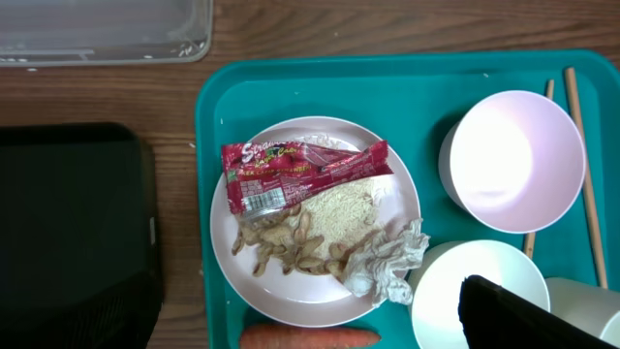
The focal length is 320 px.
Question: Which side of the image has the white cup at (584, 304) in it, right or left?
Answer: right

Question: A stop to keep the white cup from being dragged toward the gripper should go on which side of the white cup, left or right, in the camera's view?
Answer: left

